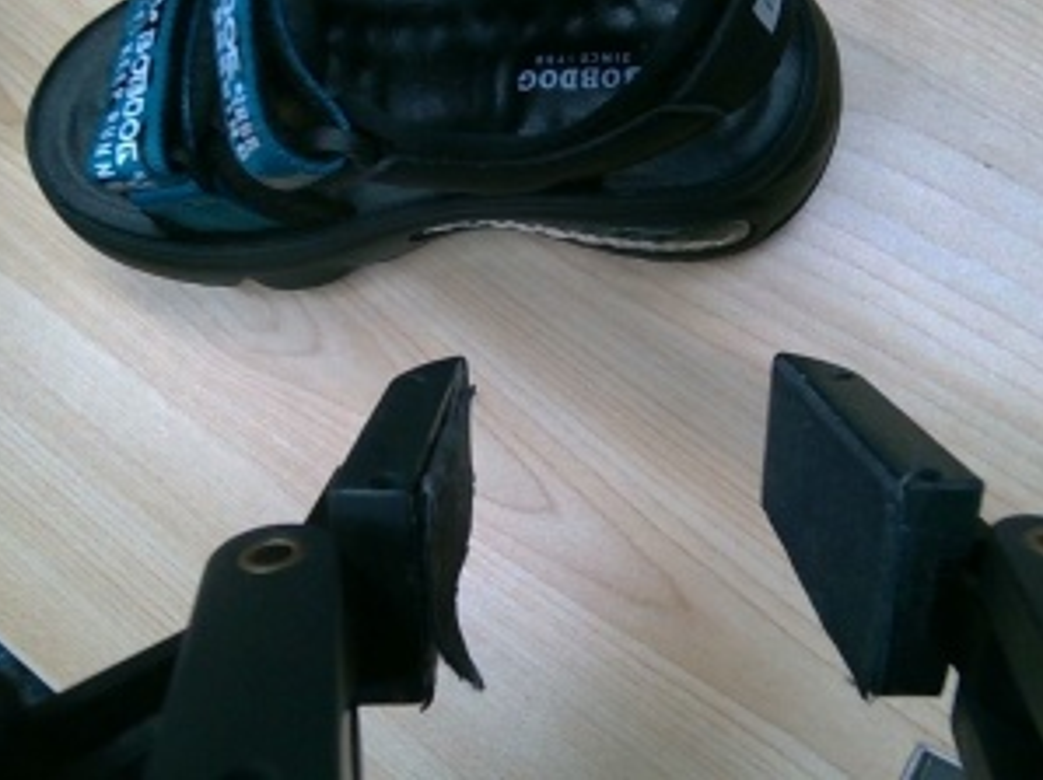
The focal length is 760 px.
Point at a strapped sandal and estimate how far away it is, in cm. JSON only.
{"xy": [330, 103], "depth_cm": 12.4}
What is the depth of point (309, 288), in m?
0.206
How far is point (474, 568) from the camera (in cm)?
19.2
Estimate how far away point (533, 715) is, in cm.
18.6
